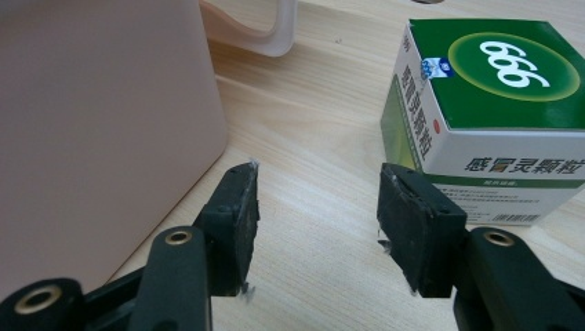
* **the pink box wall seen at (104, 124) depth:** 0.116m
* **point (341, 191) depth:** 0.187m
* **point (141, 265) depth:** 0.160m
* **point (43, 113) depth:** 0.095m
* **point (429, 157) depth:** 0.132m
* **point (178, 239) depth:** 0.068m
